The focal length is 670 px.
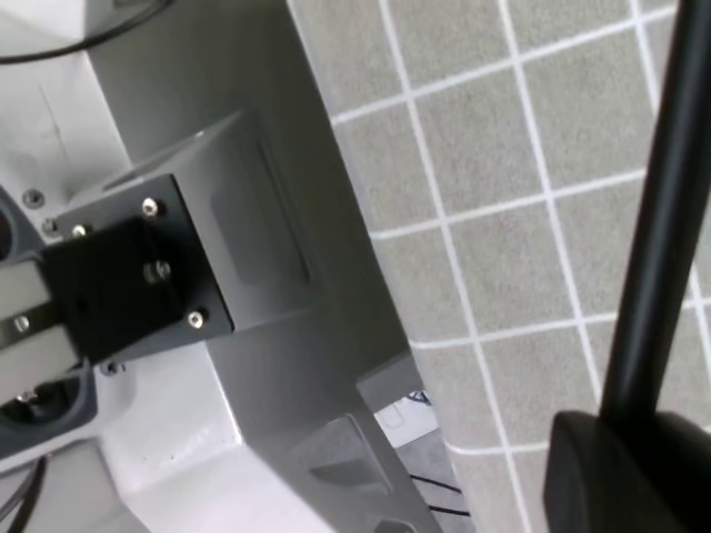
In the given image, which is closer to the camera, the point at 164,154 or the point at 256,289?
the point at 256,289

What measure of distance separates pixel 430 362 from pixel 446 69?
12.0cm

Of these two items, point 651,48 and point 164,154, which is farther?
point 164,154

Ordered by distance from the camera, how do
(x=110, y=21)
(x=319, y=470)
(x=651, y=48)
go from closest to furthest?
1. (x=651, y=48)
2. (x=110, y=21)
3. (x=319, y=470)

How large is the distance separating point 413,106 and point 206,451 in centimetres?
32.2

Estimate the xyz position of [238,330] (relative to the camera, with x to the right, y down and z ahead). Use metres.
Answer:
(-0.049, 0.020, 0.314)

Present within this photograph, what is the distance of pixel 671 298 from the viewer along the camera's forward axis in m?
0.092

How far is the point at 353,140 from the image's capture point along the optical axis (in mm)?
271

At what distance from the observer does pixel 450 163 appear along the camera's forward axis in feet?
0.855

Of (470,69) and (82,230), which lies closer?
(470,69)

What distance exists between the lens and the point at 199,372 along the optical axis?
18.54 inches

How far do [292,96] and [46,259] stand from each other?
0.967 feet

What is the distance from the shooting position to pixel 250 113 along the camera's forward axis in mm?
492

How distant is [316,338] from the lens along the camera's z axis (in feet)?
1.737

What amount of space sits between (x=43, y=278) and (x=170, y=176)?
0.071 m

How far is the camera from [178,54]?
1.504 ft

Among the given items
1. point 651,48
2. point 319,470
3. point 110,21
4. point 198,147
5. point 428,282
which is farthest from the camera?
point 319,470

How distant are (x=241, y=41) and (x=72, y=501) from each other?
1.147ft

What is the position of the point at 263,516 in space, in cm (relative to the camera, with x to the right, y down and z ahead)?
(-5.3, 15.5, 45.6)

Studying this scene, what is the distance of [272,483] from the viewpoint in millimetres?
469

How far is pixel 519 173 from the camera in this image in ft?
0.828

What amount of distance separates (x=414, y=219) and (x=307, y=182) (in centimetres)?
26.1

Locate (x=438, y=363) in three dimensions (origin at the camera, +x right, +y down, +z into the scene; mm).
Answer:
(41, 33, 289)
